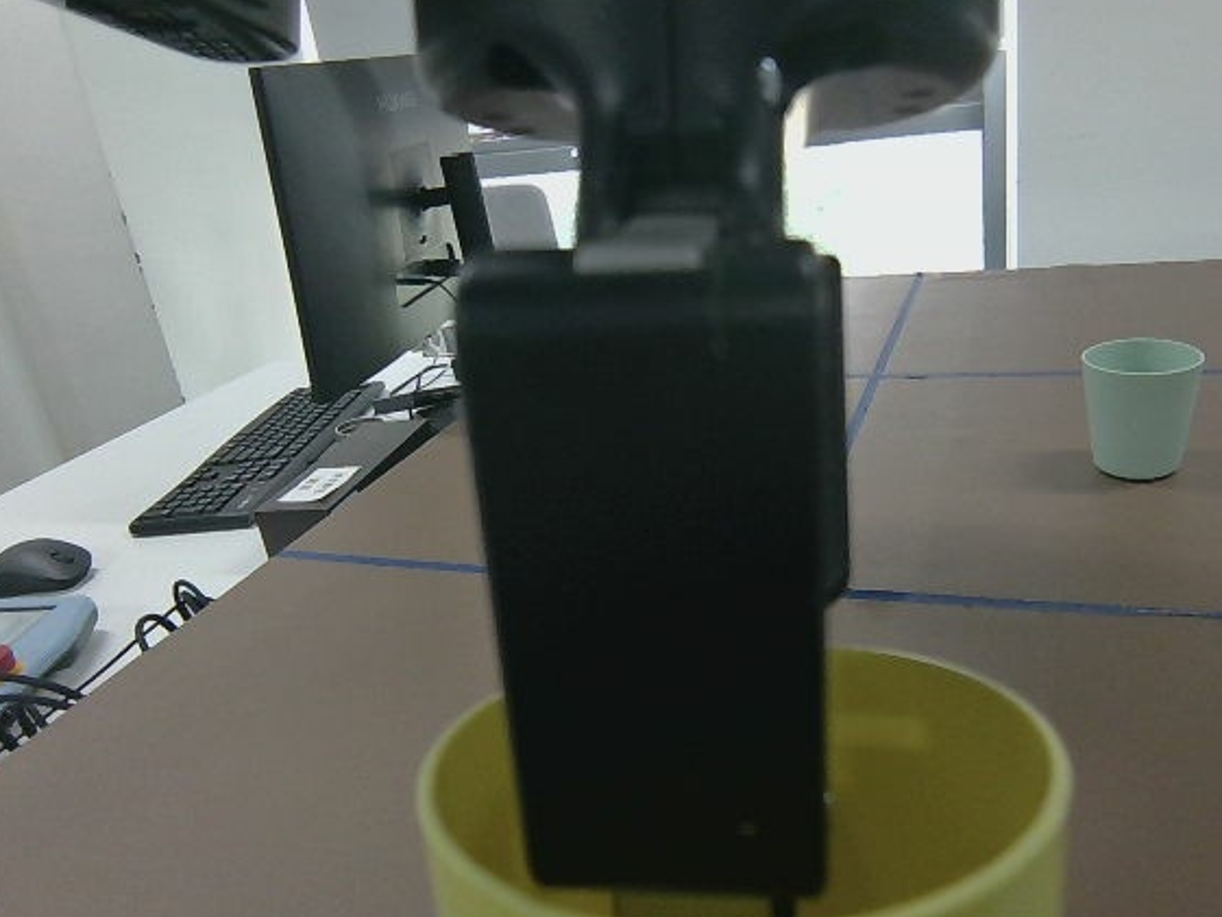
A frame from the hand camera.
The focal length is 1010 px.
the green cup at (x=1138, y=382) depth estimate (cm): 68
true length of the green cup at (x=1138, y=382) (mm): 104
